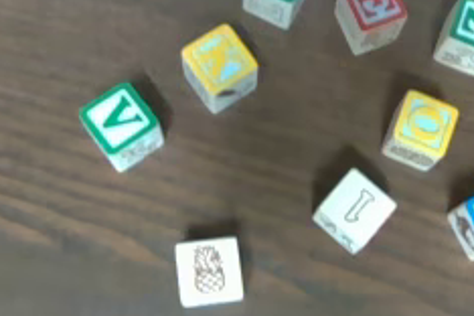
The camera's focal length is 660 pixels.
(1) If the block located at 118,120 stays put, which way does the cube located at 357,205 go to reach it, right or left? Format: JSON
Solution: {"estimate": "left"}
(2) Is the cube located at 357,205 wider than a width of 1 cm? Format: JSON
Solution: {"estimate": true}
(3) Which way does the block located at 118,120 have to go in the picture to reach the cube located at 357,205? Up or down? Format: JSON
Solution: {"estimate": "down"}
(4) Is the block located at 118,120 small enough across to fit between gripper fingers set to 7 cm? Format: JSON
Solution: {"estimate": true}
